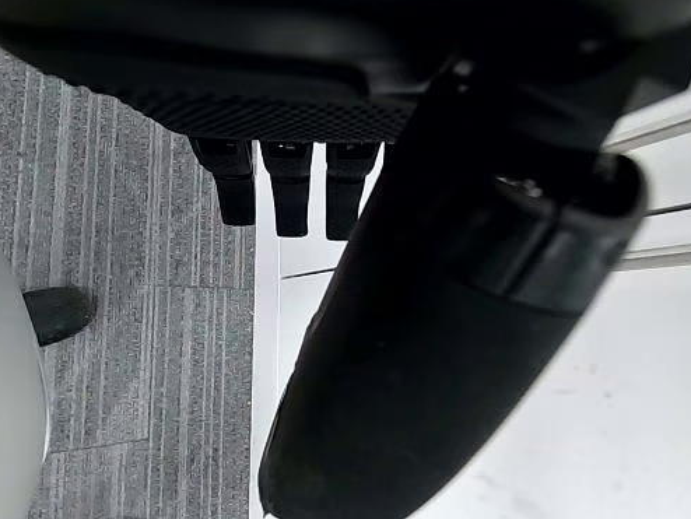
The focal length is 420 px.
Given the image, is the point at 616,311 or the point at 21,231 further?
the point at 21,231

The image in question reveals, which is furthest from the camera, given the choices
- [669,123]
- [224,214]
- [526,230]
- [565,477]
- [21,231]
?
[21,231]

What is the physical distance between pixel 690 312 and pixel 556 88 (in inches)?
8.45

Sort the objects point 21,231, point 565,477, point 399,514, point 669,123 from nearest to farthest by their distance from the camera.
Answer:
point 399,514 → point 669,123 → point 565,477 → point 21,231

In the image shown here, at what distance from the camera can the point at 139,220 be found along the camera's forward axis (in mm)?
584

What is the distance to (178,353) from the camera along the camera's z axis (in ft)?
1.956

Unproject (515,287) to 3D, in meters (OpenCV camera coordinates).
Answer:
(0.017, 0.003, 0.043)

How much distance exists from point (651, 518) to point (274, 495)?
240 millimetres

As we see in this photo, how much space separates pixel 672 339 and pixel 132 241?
1.930 feet

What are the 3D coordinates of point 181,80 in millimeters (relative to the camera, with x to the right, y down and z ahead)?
(-21, -23, 54)

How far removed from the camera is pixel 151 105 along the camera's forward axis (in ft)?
0.220

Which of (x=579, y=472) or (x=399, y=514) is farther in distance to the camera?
(x=579, y=472)

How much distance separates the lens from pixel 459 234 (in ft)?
0.136

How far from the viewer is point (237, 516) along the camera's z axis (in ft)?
2.022

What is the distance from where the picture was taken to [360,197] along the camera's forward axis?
141mm

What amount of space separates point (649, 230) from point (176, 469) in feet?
2.010

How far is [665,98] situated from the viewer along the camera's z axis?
61 mm

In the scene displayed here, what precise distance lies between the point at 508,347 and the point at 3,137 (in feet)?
2.159

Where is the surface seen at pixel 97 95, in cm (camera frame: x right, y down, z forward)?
(-34.4, -22.8, 56.9)

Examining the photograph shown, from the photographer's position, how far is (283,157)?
0.113m

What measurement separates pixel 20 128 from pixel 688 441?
2.298 ft

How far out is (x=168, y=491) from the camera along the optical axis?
57.0cm

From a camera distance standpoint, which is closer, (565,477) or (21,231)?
(565,477)
